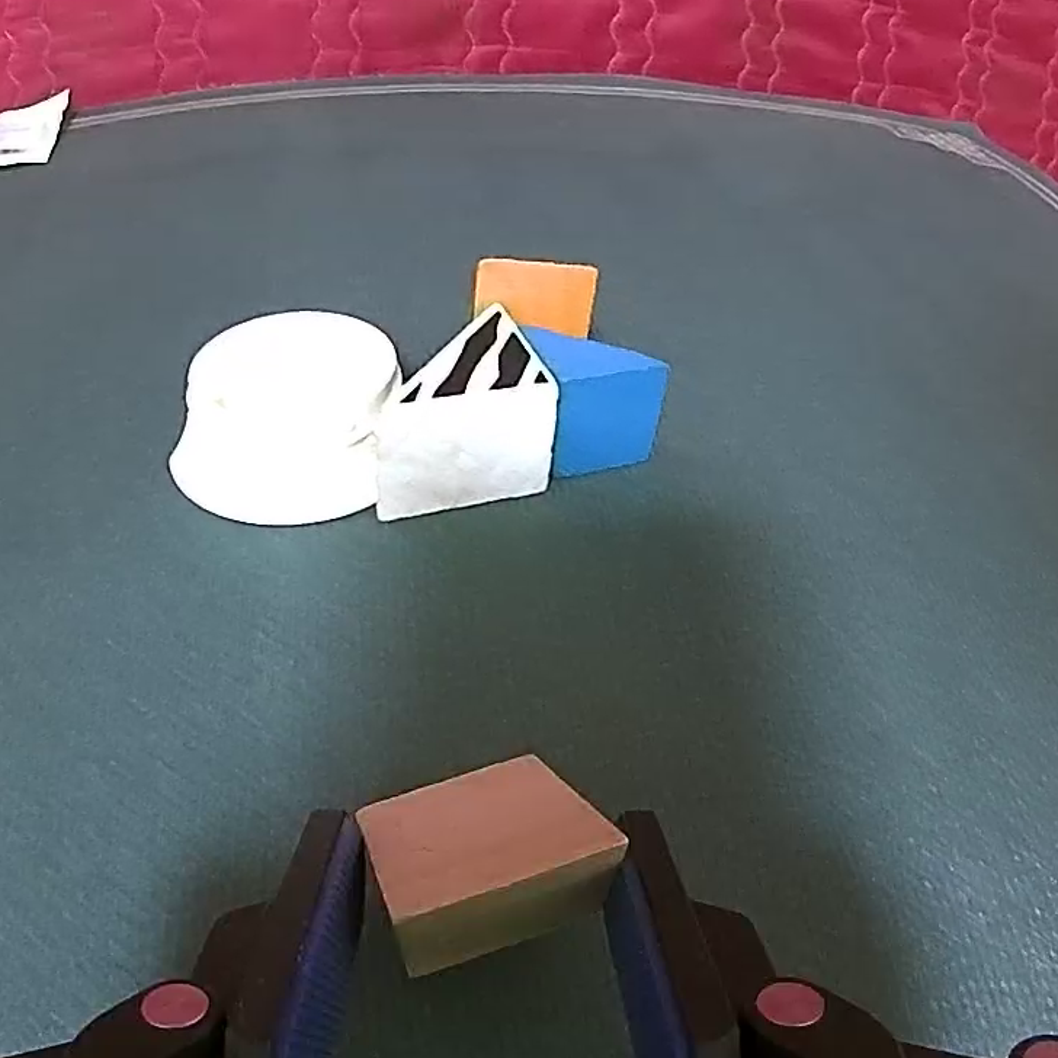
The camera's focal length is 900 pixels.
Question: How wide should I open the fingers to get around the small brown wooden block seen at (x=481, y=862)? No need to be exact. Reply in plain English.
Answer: The small brown wooden block seen at (x=481, y=862) is roughly 0.03 m across.

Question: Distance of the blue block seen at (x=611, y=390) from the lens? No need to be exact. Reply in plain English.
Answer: The z-distance from the camera to the blue block seen at (x=611, y=390) is 0.20 m.

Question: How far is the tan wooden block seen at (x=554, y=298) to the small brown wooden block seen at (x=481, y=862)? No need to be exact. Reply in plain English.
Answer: Taking depth into account, the tan wooden block seen at (x=554, y=298) and the small brown wooden block seen at (x=481, y=862) are 0.15 m apart.

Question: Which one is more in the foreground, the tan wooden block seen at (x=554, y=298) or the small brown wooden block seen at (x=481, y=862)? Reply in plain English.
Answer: The tan wooden block seen at (x=554, y=298) and the small brown wooden block seen at (x=481, y=862) differ in depth, and the closer of them is the small brown wooden block.

